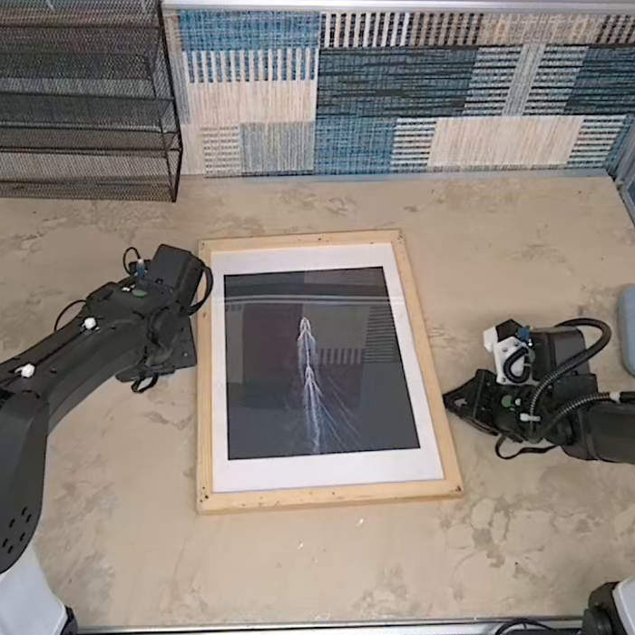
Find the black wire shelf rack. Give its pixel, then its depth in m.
(38, 95), 1.128 m
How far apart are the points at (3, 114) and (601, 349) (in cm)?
96.2
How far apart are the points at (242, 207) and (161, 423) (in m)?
0.429
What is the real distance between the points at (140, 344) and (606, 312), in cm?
75.0
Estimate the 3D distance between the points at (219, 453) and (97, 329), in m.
0.362
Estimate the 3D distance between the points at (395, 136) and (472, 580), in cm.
71.7
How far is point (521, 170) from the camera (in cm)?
127.7
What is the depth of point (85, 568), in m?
0.828
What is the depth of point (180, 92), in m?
1.142
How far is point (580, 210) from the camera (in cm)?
119.2
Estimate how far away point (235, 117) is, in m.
1.177
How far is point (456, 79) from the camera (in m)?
1.131
